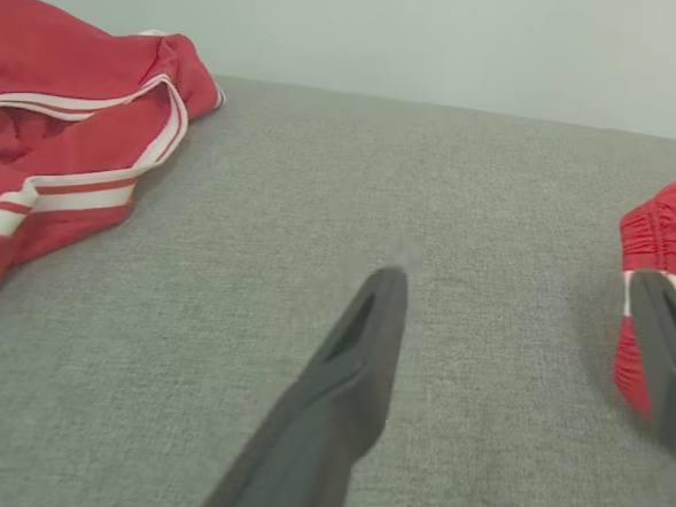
the spot at pixel (130, 181) depth from viewpoint (cm): 28.5
the spot at pixel (604, 232) depth (from camera) (cm): 27.6
d(the spot at pixel (105, 442), the spot at pixel (491, 255)) (cm): 16.8
the spot at pixel (105, 442) or the spot at pixel (491, 255) farther away: spot at pixel (491, 255)
camera range to the spot at pixel (286, 189) (cm): 30.9
estimated depth of the spot at pixel (70, 215) (cm): 27.1
